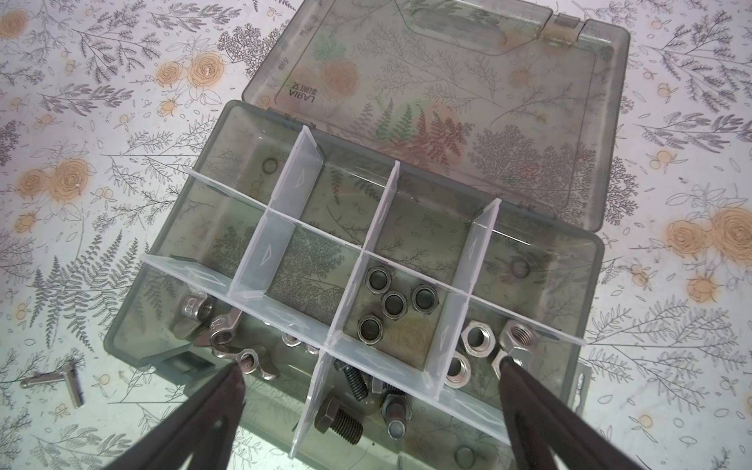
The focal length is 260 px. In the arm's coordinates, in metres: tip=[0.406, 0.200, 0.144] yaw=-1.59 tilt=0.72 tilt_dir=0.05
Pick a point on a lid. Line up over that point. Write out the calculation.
Lid: pixel (479, 89)
Where the gripper would land: (381, 340)
Gap right in the picture ≈ 0.096 m
Gap up in the picture ≈ 0.215 m
Picture right, in the arm's axes = (cos(yaw), sin(yaw)) = (cos(-1.59), sin(-1.59)) = (-0.019, -1.000)
Picture up, in the arm's axes = (-sin(yaw), cos(yaw)) = (1.000, -0.019)
Move = gap right × picture right + gap up × picture up = 0.096 × (-0.019, -1.000) + 0.215 × (1.000, -0.019) = (0.213, -0.100) m
New position = tip + move = (0.406, 0.200) + (0.213, -0.100) = (0.619, 0.100) m
Length of the move = √(0.213² + (-0.100)²) = 0.235 m
Lined up to begin with (within 0.02 m)? 0.235 ≥ 0.02, so no
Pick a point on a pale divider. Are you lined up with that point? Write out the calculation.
Pale divider: pixel (314, 397)
Where the gripper would land: (381, 340)
Gap right in the picture ≈ -0.044 m
Gap up in the picture ≈ -0.032 m
Picture right, in the arm's axes = (cos(yaw), sin(yaw)) = (cos(-1.59), sin(-1.59)) = (-0.019, -1.000)
Picture up, in the arm's axes = (-sin(yaw), cos(yaw)) = (1.000, -0.019)
Move = gap right × picture right + gap up × picture up = -0.044 × (-0.019, -1.000) + (-0.032) × (1.000, -0.019) = (-0.031, 0.045) m
New position = tip + move = (0.406, 0.200) + (-0.031, 0.045) = (0.375, 0.245) m
Length of the move = √((-0.031)² + 0.045²) = 0.055 m
Lined up (within 0.02 m)? 0.055 ≥ 0.02, so no
